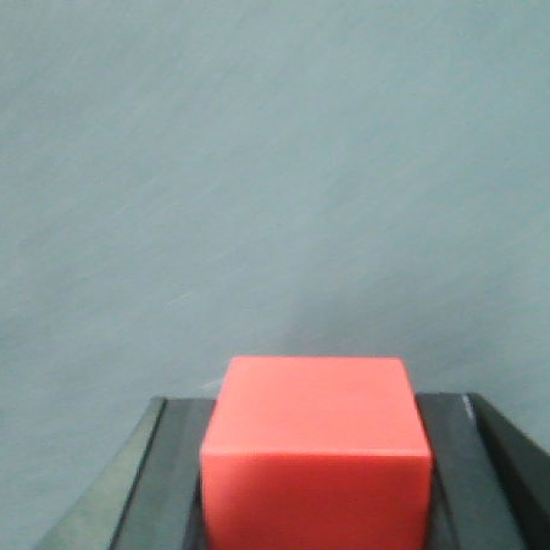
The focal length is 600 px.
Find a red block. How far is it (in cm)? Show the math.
Position in the image: (315, 451)
Edge pixels: (201, 471), (429, 471)
Size in the image = 429 − 201 = 228 px
Physical size ≈ 3.4 cm
Distance from the camera = focal length × physical size ÷ size in the image = 600 × 3.4 ÷ 228 = 8.9 cm
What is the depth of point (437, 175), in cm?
28.2
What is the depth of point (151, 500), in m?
0.085
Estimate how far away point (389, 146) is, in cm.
29.4
